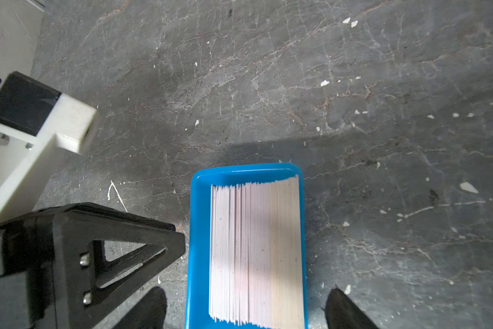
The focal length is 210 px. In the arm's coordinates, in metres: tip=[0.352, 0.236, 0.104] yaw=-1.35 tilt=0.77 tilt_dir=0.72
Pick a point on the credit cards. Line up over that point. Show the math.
Credit cards: pixel (255, 255)
Where the gripper would land: (277, 276)
Gap right in the image ≈ -0.015 m
Gap up in the image ≈ 0.012 m
Image right, in the arm's axes = (cos(yaw), sin(yaw)) = (cos(-1.35), sin(-1.35)) = (0.219, -0.976)
Image up, in the arm's axes = (-sin(yaw), cos(yaw)) = (0.976, 0.219)
Move = gap right × image right + gap up × image up = -0.015 × (0.219, -0.976) + 0.012 × (0.976, 0.219) = (0.008, 0.017) m
Goal = tip + move = (0.352, 0.236) + (0.008, 0.017) = (0.360, 0.253) m
Length of the move = √(0.008² + 0.017²) = 0.019 m
Lined up before moving (within 0.02 m)? 0.019 < 0.02, so yes
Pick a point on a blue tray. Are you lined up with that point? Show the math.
Blue tray: pixel (197, 249)
Where the gripper would land: (277, 276)
Gap right in the image ≈ -0.068 m
Gap up in the image ≈ 0.010 m
Image right, in the arm's axes = (cos(yaw), sin(yaw)) = (cos(-1.35), sin(-1.35)) = (0.219, -0.976)
Image up, in the arm's axes = (-sin(yaw), cos(yaw)) = (0.976, 0.219)
Move = gap right × image right + gap up × image up = -0.068 × (0.219, -0.976) + 0.010 × (0.976, 0.219) = (-0.005, 0.069) m
Goal = tip + move = (0.352, 0.236) + (-0.005, 0.069) = (0.347, 0.305) m
Length of the move = √((-0.005)² + 0.069²) = 0.069 m
Lined up (within 0.02 m)? 0.069 ≥ 0.02, so no
